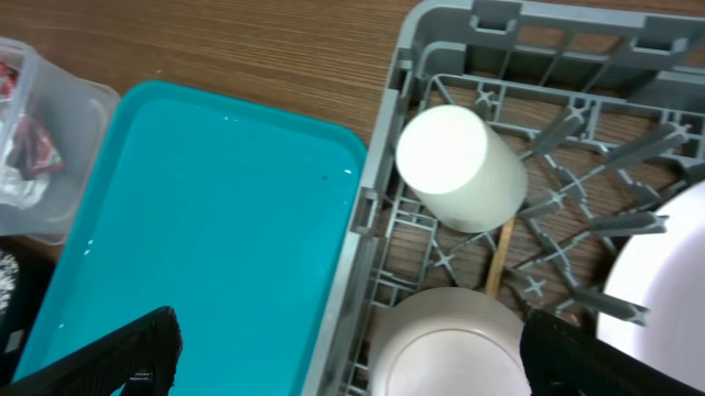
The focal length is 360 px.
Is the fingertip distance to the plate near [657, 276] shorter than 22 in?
Yes.
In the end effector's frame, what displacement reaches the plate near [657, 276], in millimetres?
Right by 211 mm, down by 80 mm and forward by 128 mm.
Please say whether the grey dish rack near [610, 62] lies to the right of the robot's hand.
Yes.
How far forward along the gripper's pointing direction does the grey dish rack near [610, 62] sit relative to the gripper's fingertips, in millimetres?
177 mm.
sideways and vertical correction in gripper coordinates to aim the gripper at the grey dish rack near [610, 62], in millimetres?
Right by 170 mm and up by 55 mm.
